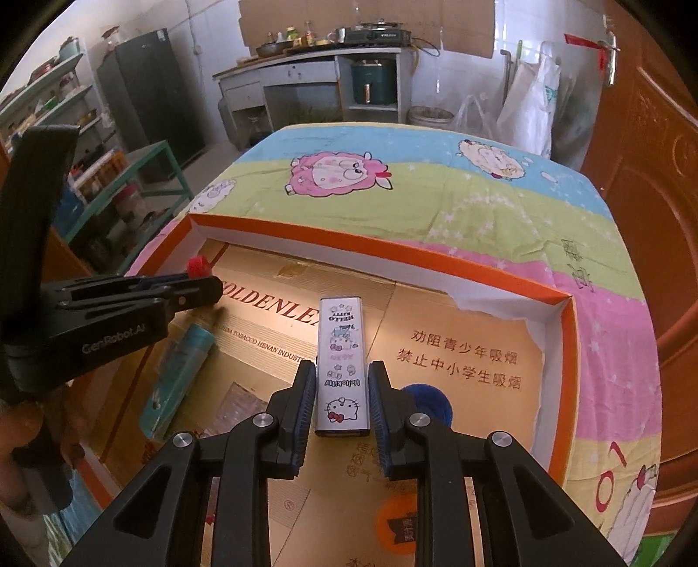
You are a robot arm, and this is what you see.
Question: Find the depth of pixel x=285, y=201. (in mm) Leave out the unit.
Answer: 251

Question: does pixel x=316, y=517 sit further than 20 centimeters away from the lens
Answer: Nope

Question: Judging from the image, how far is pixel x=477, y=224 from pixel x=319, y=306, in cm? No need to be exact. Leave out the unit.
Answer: 15

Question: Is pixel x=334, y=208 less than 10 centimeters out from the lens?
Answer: Nope

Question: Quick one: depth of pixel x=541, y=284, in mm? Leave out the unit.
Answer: 125

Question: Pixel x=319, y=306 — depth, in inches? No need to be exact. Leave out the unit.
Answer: 6

